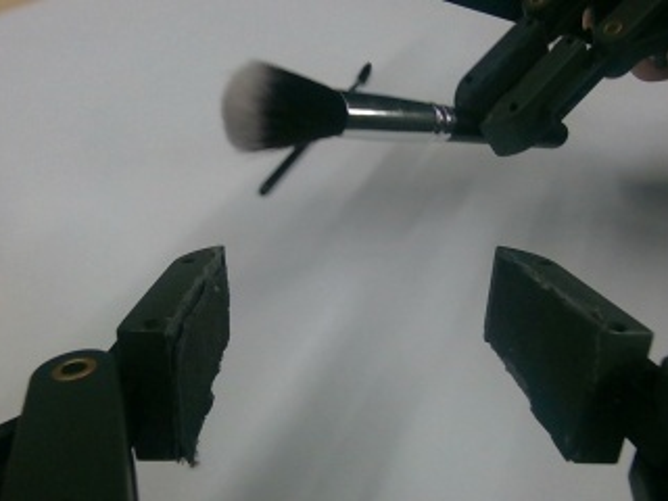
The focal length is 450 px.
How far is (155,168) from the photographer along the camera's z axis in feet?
0.84

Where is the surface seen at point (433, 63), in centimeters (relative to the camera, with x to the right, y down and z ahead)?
(8.4, -15.8, 38.5)

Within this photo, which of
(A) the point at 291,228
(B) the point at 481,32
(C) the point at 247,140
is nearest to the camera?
(C) the point at 247,140

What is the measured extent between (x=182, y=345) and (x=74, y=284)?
16.1cm

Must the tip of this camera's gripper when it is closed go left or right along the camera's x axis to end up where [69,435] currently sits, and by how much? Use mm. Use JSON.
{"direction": "left", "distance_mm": 38}

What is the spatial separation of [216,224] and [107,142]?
0.09 metres

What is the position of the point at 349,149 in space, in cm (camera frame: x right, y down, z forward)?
(1.0, -6.5, 29.3)

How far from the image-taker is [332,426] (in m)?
0.18

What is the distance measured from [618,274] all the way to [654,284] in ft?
0.07

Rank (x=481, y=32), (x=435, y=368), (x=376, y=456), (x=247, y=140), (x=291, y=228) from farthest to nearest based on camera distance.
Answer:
(x=481, y=32) → (x=291, y=228) → (x=435, y=368) → (x=376, y=456) → (x=247, y=140)

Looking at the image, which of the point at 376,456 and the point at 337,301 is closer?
the point at 376,456

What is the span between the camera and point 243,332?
0.20m

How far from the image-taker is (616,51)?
143mm

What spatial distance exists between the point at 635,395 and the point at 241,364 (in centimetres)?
15.0

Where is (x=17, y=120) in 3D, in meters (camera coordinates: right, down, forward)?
(-0.191, -0.079, 0.266)

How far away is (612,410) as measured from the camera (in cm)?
6.7

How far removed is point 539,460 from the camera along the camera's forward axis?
0.600ft

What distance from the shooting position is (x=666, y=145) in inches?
14.08

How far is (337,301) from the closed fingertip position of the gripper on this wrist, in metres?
0.10

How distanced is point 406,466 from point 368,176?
166mm

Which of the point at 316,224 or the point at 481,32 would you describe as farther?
the point at 481,32

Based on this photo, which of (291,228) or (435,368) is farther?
(291,228)

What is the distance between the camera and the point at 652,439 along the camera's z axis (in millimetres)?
64

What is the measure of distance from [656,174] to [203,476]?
1.153 ft

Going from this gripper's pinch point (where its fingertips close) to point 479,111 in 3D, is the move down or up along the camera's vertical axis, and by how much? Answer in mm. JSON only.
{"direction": "up", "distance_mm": 58}

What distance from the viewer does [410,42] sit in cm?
40.4

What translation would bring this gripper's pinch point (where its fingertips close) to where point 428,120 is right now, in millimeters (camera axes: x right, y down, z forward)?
(26, -51, 39)
